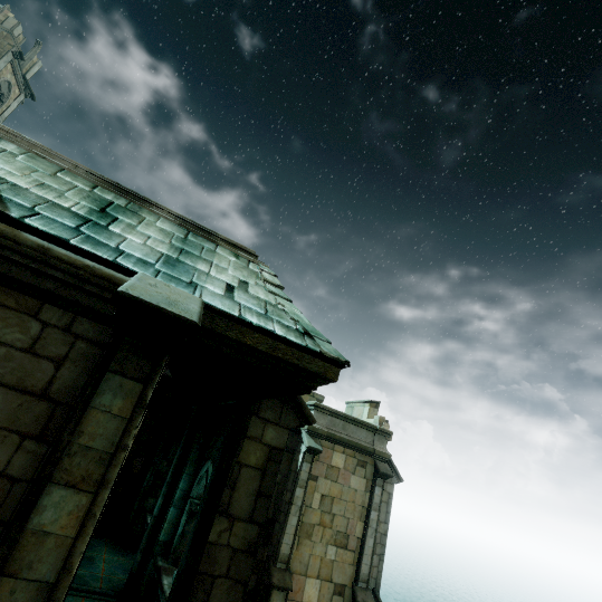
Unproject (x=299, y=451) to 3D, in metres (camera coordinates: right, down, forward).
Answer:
(-0.10, 6.35, 15.07)

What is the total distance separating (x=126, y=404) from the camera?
9.84 feet

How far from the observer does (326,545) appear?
14301mm

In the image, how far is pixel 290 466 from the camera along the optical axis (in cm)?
1559

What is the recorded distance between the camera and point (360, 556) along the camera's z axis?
14628mm

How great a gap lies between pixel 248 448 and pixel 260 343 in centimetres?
237

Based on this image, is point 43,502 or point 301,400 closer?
point 43,502

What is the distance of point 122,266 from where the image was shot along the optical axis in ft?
12.6

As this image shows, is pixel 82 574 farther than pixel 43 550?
Yes

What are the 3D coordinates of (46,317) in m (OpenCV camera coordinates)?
(-2.23, 0.15, 3.05)

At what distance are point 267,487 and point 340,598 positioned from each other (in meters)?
12.2

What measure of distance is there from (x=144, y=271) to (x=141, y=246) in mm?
669

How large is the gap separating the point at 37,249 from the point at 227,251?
101 inches

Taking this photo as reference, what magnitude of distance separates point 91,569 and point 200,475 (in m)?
3.60

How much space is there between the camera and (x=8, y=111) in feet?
98.2

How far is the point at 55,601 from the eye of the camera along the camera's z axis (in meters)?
2.44

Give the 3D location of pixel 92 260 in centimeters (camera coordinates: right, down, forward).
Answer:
(-208, -40, 347)

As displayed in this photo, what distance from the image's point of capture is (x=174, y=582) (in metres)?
4.89

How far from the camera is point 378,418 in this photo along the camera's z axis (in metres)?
17.9

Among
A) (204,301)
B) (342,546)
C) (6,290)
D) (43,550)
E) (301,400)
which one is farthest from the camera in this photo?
(342,546)

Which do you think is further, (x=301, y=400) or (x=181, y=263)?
(x=301, y=400)

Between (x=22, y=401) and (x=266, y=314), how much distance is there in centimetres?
250

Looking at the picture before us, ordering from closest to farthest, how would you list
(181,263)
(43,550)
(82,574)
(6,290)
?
1. (43,550)
2. (6,290)
3. (181,263)
4. (82,574)
